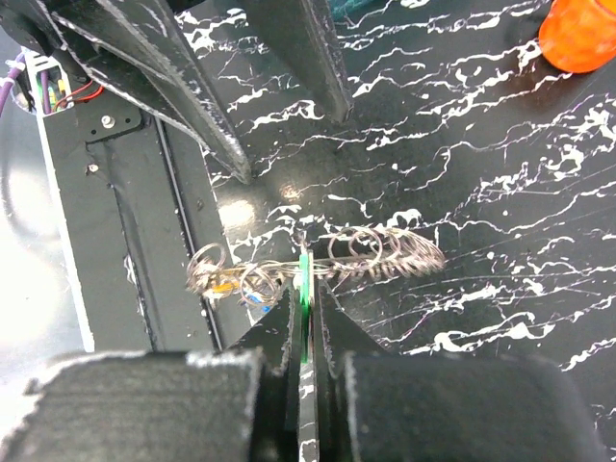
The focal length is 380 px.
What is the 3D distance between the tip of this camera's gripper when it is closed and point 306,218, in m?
0.255

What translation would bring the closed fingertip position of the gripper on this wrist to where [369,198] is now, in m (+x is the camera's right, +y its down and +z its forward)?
(0.063, -0.058, 0.254)

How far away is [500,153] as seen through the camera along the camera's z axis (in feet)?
1.335

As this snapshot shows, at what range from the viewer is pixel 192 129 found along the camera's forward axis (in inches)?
5.41

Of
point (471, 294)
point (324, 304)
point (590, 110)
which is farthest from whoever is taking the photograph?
point (590, 110)

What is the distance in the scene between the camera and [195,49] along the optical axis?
44.1cm

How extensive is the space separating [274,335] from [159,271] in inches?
13.39

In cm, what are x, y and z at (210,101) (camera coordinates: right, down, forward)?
(-3.0, -4.0, 11.3)

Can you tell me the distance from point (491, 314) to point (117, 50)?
0.382 meters

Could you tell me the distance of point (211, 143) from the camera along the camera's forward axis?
0.133m

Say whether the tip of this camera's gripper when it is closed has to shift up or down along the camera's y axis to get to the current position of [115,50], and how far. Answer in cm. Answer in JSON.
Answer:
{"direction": "up", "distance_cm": 7.9}

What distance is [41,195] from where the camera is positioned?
0.415 metres

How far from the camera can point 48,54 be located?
0.360m

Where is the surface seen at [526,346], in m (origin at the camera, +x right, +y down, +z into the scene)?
(0.215, 0.111, 0.373)

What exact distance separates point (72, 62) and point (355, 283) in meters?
0.380

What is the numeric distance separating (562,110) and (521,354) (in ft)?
0.886

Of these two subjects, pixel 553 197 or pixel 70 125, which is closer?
pixel 553 197

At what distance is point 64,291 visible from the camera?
0.396 metres

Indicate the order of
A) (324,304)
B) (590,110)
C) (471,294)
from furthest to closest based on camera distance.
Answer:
(590,110)
(471,294)
(324,304)

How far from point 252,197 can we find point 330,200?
3.31 inches

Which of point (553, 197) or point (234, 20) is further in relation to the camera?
point (234, 20)

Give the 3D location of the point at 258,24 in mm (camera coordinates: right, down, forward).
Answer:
(-21, -82, 145)

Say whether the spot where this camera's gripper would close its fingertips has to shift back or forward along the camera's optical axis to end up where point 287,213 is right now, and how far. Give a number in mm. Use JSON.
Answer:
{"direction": "forward", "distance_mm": 254}

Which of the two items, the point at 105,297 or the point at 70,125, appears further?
the point at 70,125

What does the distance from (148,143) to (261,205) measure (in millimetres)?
147

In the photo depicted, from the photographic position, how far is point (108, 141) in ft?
1.381

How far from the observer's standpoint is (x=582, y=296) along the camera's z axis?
0.379 metres
